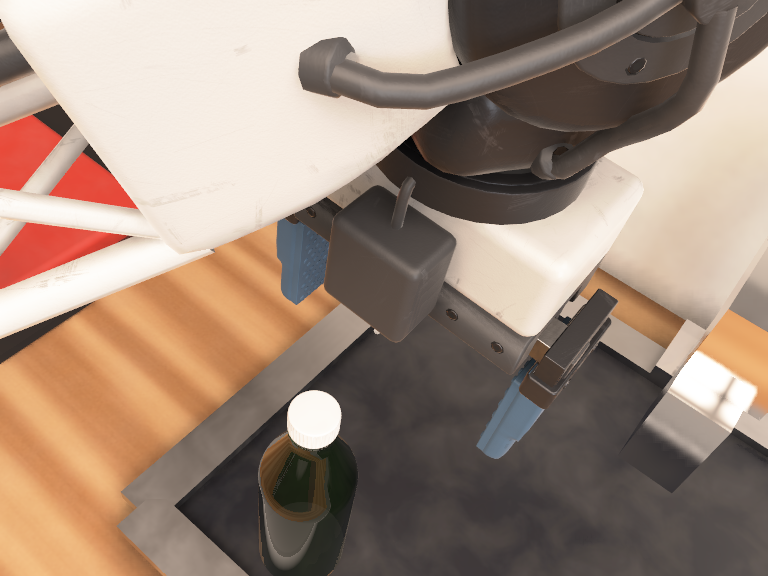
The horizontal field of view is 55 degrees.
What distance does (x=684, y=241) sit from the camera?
76.8cm

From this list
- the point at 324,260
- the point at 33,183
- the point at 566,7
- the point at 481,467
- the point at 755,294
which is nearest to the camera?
the point at 566,7

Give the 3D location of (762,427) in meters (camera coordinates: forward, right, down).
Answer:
(0.710, 0.365, 0.134)

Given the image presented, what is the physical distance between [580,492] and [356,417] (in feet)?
0.689

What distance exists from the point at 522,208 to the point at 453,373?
0.532 meters

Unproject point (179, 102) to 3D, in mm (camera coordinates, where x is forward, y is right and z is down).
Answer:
(124, -34, -31)

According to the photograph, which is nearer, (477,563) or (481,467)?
(477,563)

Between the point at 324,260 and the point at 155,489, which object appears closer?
the point at 324,260

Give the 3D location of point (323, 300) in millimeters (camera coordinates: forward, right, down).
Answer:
(778, -64, 13)

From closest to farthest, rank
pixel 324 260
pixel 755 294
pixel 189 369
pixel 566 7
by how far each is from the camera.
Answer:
1. pixel 566 7
2. pixel 324 260
3. pixel 755 294
4. pixel 189 369

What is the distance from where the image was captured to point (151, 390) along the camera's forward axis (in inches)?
26.92

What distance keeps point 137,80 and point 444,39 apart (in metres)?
0.054

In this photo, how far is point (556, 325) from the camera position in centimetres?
23.9

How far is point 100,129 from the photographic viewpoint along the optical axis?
0.404 feet

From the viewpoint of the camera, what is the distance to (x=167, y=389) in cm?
68.6

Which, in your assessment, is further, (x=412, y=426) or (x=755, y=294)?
(x=412, y=426)

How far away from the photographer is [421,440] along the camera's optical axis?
667 mm

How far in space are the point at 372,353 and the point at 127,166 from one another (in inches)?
23.54

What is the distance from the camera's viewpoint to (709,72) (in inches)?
5.37

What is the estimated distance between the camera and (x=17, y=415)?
25.64 inches

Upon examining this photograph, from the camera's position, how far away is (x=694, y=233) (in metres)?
0.755

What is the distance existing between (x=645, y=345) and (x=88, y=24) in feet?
2.390

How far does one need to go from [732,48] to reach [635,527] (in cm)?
56.5
